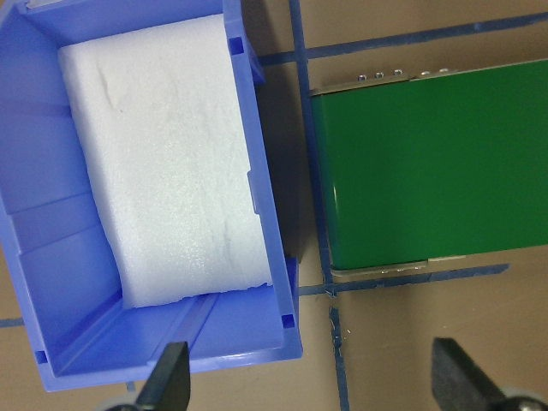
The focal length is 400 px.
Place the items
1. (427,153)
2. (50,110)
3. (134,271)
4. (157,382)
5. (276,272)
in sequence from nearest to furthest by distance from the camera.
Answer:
(157,382)
(276,272)
(427,153)
(50,110)
(134,271)

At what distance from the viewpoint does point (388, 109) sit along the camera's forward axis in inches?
12.49

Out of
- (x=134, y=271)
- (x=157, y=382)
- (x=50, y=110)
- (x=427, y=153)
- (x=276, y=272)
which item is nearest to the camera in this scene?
(x=157, y=382)

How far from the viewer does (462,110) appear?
1.033ft

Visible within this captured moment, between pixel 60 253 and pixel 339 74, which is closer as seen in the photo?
pixel 60 253

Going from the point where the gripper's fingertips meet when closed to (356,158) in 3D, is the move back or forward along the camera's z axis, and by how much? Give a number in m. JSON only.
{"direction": "forward", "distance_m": 0.165}

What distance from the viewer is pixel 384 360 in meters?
0.43

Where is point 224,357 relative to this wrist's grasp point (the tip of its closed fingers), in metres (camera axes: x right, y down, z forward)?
(-0.050, 0.053, 0.131)

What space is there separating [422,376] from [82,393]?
0.39m

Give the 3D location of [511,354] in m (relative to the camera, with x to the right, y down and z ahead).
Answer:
(0.252, 0.159, 0.424)

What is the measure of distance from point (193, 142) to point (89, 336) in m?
0.20

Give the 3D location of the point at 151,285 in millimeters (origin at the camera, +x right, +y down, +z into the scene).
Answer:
(-124, 78, 395)

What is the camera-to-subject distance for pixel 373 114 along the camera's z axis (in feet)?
1.05

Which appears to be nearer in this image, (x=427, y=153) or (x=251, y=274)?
(x=427, y=153)

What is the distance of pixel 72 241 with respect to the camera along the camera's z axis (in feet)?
1.14

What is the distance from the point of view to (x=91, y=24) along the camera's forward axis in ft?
1.14

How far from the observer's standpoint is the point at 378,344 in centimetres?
43.0

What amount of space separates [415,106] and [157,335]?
0.29m

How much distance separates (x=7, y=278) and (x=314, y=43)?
0.42 meters

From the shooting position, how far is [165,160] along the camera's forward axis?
0.38m

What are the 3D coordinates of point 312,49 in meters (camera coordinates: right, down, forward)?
(0.035, -0.152, 0.381)

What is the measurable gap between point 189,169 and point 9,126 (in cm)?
14.4

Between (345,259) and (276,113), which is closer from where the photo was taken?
(345,259)

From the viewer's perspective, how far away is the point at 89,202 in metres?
0.38

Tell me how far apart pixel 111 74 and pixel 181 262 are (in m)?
0.19

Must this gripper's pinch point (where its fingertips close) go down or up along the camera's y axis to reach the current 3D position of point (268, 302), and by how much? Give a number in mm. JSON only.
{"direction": "down", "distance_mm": 29}

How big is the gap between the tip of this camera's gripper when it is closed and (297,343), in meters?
0.13
